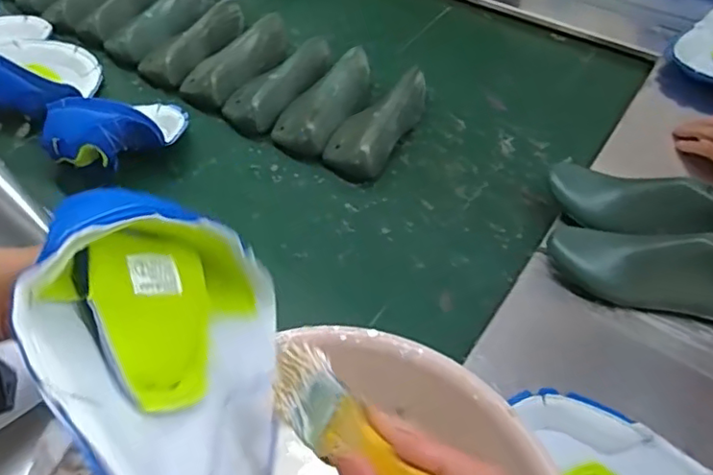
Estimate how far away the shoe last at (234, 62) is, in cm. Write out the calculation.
Endpoints: (188, 102), (285, 26)
Physical span ≈ 20.0 cm
Span in pixels = √((285 − 188)² + (102 − 26)²) = 123 px
Focal length ≈ 590 px
Distance = focal length × physical span ÷ span in pixels = 590 × 20.0 ÷ 123 = 95.9 cm
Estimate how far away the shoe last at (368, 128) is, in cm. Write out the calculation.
Endpoints: (419, 68), (339, 175)
Physical span ≈ 18.8 cm
Span in pixels = √((419 − 339)² + (175 − 68)²) = 134 px
Distance = focal length × physical span ÷ span in pixels = 590 × 18.8 ÷ 134 = 82.8 cm
